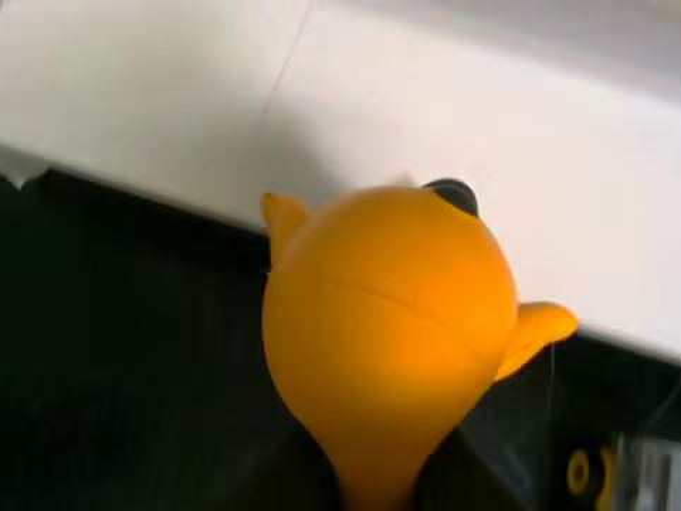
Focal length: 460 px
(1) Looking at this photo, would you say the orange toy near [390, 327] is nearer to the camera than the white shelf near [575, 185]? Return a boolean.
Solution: true
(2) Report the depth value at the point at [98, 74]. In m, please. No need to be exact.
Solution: 0.24 metres
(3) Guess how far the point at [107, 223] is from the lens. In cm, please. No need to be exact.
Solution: 32 centimetres
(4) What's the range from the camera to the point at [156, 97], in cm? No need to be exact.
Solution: 24 centimetres
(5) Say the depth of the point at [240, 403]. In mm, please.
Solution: 284 millimetres
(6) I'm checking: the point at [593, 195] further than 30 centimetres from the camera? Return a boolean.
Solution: false
